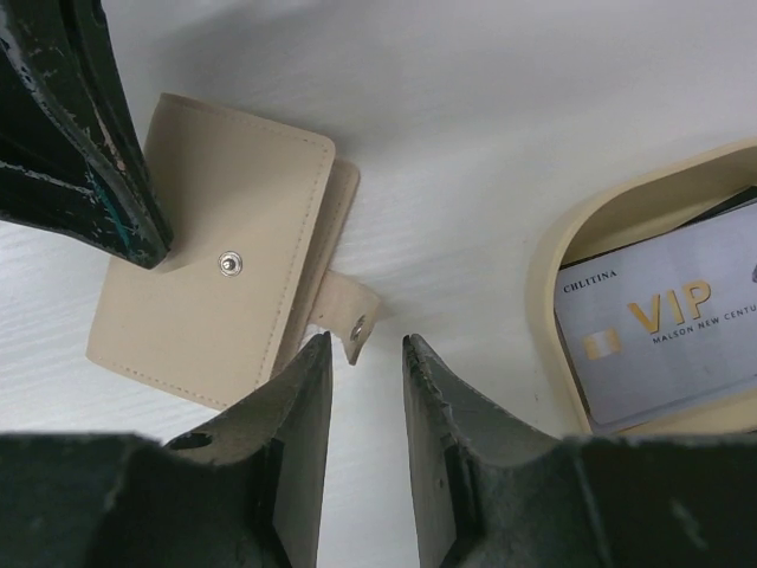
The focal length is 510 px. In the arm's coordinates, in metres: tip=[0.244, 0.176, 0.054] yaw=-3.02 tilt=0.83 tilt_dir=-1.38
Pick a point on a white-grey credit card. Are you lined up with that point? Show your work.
White-grey credit card: at (699, 312)
Going straight down, the gripper lands at: (375, 324)
Gap right in the picture ≈ 0.109 m
Gap up in the picture ≈ 0.007 m
Picture right, in the arm's axes = (cos(yaw), sin(yaw)) = (cos(-3.02), sin(-3.02)) = (-0.993, -0.121)
Picture up, in the arm's axes = (-sin(yaw), cos(yaw)) = (0.121, -0.993)
Move = gap right × picture right + gap up × picture up = 0.109 × (-0.993, -0.121) + 0.007 × (0.121, -0.993) = (-0.107, -0.020) m
Target = tip + move = (0.244, 0.176) + (-0.107, -0.020) = (0.137, 0.156) m
Length of the move = √((-0.107)² + (-0.020)²) = 0.109 m
Lined up (within 0.02 m)? 0.109 ≥ 0.02, so no
